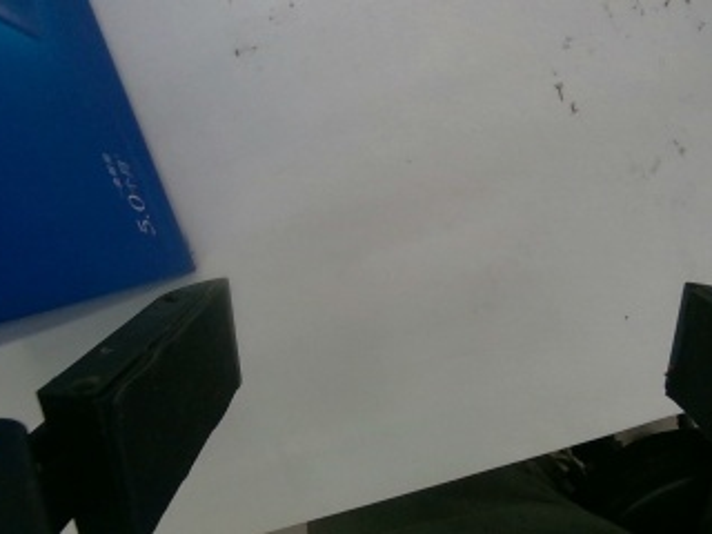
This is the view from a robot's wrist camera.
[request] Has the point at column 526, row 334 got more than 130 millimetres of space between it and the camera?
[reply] Yes.
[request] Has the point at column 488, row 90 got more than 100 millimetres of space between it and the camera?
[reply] Yes.
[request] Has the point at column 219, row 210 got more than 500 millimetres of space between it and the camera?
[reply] No.
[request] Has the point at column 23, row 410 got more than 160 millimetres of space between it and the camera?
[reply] Yes.
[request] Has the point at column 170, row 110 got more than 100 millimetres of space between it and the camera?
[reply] Yes.
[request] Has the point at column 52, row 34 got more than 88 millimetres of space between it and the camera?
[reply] Yes.
